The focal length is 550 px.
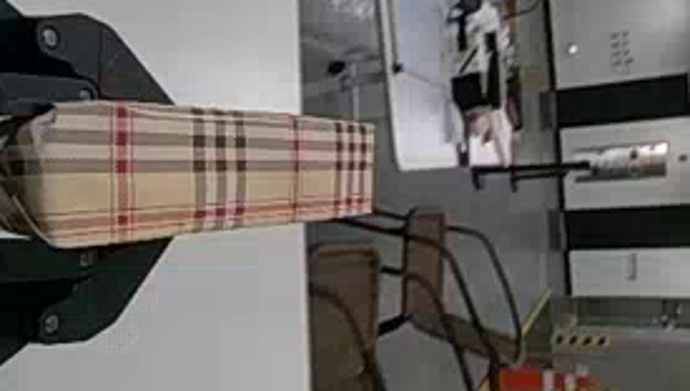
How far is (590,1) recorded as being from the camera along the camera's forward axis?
8663mm

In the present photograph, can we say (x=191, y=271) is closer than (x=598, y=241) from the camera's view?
Yes

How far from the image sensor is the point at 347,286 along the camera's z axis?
1492 millimetres

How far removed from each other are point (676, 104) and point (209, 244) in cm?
963.1

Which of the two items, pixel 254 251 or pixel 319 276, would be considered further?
pixel 319 276

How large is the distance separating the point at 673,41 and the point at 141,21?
32.083 feet

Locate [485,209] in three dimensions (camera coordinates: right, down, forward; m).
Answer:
(1.268, 0.124, 4.823)

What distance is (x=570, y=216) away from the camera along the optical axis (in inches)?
353.31

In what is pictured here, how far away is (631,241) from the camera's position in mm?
8575

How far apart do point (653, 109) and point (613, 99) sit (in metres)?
0.645

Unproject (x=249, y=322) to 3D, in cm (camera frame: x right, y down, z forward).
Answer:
(-7.9, 10.6, 47.2)

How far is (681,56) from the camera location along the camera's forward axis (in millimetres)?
8140

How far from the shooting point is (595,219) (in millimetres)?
8806

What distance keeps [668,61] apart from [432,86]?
28.799 ft

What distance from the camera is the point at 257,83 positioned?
499 mm

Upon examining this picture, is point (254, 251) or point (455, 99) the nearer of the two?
point (254, 251)

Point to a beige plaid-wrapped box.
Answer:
(272, 166)

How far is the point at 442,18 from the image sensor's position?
1.369 metres
